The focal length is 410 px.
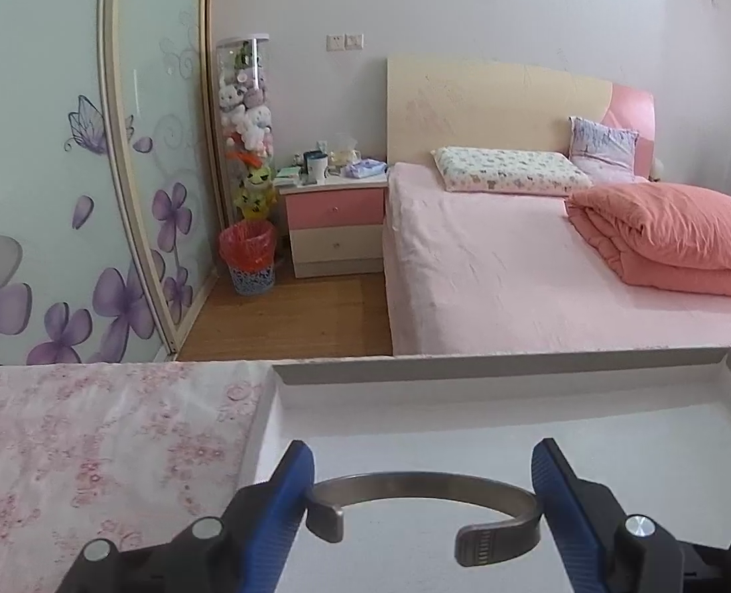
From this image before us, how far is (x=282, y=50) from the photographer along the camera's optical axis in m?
1.738

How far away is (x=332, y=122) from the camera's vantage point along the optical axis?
6.336 feet

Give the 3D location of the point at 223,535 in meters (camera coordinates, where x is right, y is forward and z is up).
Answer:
(-0.030, 0.068, -0.046)

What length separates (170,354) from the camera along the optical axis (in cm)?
149.3

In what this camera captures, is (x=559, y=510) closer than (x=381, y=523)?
Yes

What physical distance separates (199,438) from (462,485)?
0.178m

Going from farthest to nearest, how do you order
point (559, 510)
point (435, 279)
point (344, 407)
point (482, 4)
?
point (482, 4) > point (435, 279) > point (344, 407) > point (559, 510)

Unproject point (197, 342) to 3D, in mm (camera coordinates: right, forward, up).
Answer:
(-699, 1577, -172)

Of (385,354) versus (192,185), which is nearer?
(385,354)

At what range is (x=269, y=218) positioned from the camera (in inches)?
77.02

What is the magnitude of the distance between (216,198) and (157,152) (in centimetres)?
64.2

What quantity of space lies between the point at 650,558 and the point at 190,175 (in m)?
1.976

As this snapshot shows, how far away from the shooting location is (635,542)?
2.12 inches

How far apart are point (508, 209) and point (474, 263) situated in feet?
1.611

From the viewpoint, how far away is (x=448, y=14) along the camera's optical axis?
64.51 inches

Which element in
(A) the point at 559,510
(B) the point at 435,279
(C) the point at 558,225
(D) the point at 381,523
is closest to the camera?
(A) the point at 559,510

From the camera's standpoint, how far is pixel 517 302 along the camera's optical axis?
896mm

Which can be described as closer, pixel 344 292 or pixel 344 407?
pixel 344 407

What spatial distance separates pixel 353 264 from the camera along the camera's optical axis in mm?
1917

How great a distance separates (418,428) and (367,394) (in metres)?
0.035

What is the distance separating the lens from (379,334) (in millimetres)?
1549

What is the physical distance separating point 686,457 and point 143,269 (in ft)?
5.074

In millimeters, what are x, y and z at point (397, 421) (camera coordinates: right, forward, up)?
(17, 224, -71)
